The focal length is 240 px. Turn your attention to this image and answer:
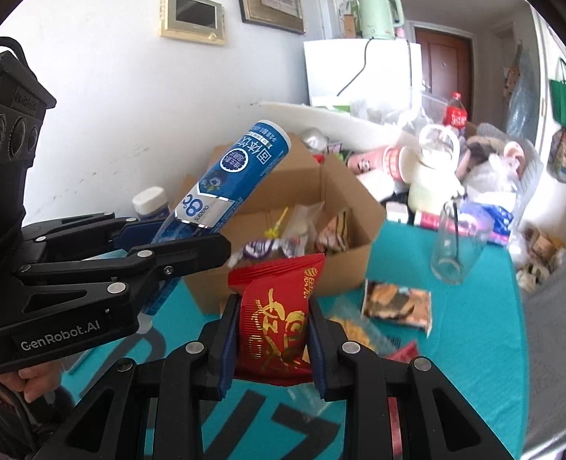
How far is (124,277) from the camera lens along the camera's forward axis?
77mm

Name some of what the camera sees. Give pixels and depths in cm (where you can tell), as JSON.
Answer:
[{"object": "striped packet", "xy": [334, 230], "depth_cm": 31.4}, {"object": "picture-printed packet", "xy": [397, 304], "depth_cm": 26.9}, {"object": "clear yellowish bag", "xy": [360, 330]}, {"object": "red snack packet", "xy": [278, 316], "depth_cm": 9.3}]

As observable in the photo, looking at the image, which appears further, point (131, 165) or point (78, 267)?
point (131, 165)

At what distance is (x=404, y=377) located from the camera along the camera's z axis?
0.201ft

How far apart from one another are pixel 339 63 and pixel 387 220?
0.774m

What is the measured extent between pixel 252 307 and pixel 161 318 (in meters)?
0.284

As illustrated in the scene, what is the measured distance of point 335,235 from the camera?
0.307 m

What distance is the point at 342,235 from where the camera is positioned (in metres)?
0.310

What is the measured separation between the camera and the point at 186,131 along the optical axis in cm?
55.3

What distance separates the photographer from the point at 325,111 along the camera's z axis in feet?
1.648

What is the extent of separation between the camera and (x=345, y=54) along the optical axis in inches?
30.75

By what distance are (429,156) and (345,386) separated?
45.0cm

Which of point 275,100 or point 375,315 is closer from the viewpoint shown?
point 375,315

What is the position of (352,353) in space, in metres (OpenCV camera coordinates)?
(0.024, 0.041, 0.072)

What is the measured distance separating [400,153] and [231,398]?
535mm

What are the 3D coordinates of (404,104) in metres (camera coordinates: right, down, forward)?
(0.513, -0.528, 0.814)

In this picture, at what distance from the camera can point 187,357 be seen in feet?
0.219

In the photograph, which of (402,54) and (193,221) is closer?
(193,221)
